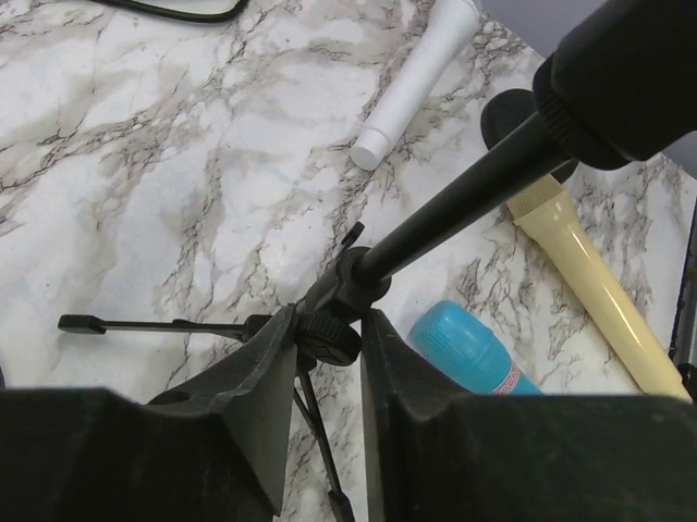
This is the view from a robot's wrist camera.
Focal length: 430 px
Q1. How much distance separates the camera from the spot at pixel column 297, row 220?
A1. 31.7 centimeters

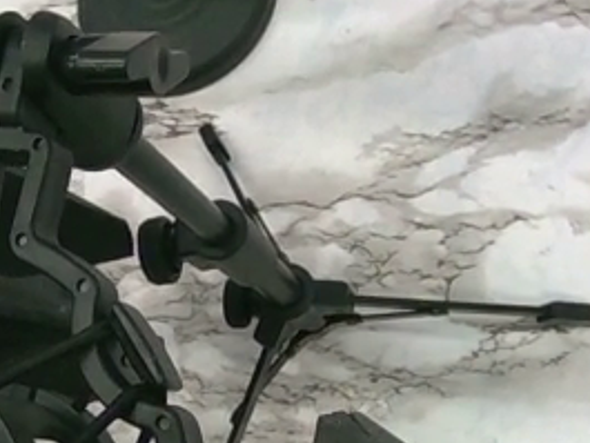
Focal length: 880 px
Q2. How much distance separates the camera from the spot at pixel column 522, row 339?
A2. 39.1 centimeters

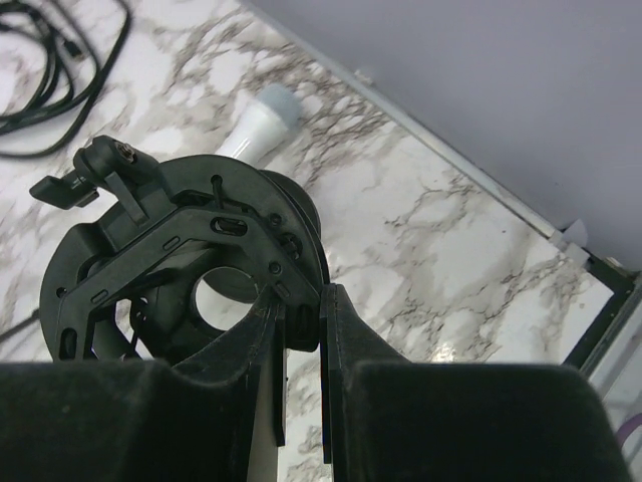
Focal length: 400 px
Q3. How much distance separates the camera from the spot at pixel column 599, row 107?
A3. 28.4 centimeters

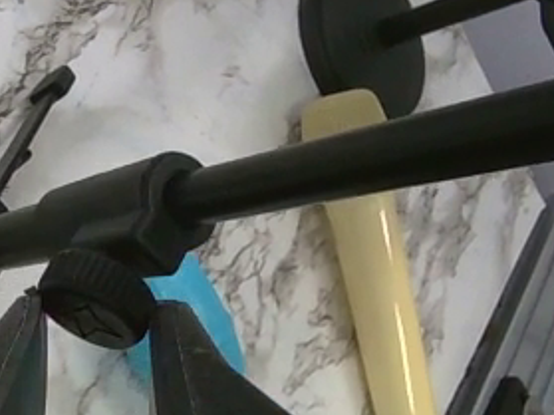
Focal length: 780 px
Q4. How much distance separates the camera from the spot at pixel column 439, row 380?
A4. 51.0 centimeters

